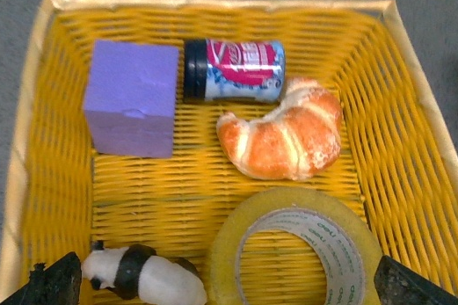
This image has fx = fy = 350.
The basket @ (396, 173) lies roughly 22 centimetres from the fingertips.
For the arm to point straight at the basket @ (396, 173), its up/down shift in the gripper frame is 5 centimetres down.
